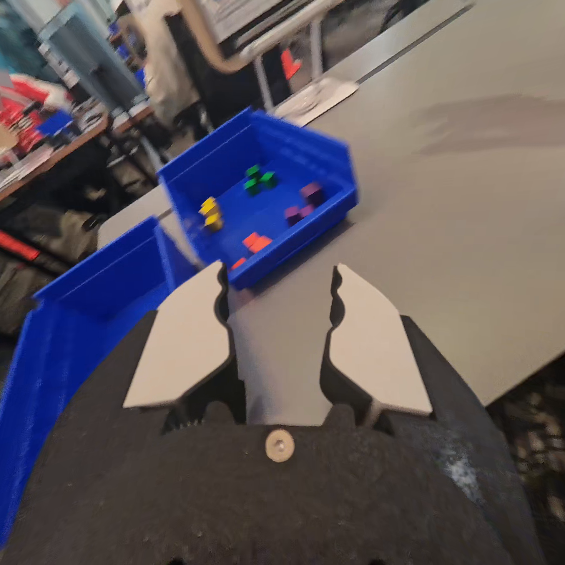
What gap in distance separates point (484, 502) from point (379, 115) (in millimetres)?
570

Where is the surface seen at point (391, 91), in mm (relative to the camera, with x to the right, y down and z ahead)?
(225, -393, 488)

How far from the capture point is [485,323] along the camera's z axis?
21.8 centimetres

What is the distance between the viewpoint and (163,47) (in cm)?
94.8

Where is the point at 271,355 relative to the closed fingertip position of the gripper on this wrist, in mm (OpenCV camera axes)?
(-12, 95, 133)

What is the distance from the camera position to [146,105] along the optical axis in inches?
50.53

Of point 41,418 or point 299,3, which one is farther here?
point 299,3

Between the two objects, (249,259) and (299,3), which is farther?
(299,3)

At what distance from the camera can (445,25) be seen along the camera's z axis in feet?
1.83

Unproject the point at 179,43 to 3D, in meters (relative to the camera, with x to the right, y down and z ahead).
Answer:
(-0.383, -0.892, 0.886)

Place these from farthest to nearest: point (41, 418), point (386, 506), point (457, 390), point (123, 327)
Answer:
point (123, 327), point (41, 418), point (457, 390), point (386, 506)

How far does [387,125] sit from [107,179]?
7.887 ft

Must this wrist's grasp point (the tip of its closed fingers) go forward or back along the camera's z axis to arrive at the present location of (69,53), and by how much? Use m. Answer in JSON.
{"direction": "forward", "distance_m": 0.773}

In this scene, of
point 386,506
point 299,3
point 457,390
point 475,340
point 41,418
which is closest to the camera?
point 386,506

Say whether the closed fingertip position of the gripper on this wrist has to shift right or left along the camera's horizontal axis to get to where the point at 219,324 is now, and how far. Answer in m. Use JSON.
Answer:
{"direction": "left", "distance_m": 0.021}

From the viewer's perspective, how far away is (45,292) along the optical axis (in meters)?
0.34

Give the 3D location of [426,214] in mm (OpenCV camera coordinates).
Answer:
(184, -87, 303)

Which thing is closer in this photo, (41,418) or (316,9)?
(41,418)

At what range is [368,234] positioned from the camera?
31.8cm

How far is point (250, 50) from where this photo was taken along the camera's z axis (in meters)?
0.44

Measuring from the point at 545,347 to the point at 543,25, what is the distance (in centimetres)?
61.8

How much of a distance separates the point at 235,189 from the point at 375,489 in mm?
526

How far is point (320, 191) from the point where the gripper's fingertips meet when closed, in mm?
265

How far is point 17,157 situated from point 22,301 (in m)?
1.43

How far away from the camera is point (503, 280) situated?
0.23m

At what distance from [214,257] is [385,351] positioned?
296 millimetres

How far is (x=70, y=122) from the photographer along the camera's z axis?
1343mm
